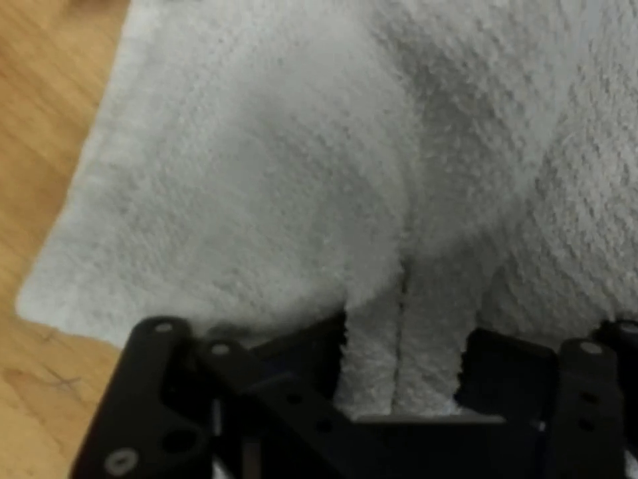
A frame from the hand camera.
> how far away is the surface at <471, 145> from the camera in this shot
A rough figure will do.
122 mm
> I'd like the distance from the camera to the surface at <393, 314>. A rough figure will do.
133 mm
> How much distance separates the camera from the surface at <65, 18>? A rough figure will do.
122 mm
